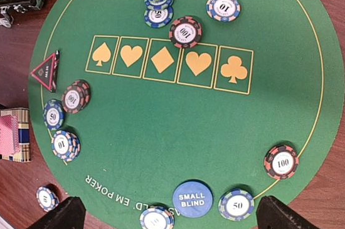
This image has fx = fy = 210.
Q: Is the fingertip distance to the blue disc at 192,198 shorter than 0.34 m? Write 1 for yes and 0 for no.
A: 1
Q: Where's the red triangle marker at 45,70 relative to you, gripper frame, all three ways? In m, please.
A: 0.196 to the left, 0.011 up and 0.228 forward
